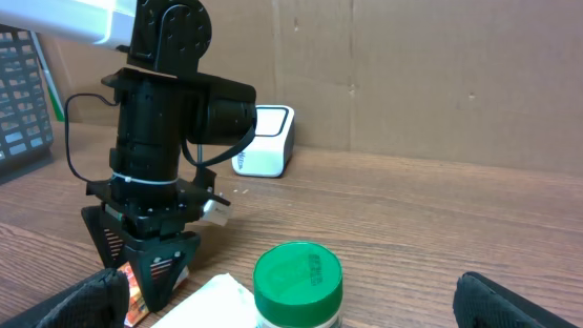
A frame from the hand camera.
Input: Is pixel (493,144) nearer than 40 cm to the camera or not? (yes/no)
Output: no
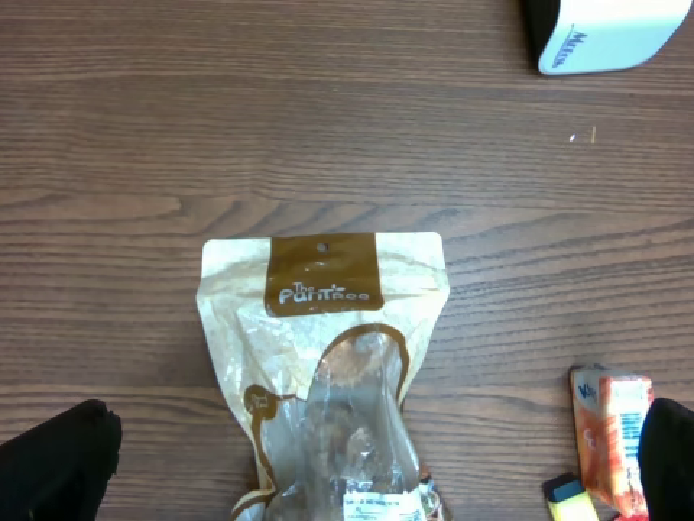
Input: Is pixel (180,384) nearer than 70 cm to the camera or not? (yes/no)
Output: yes
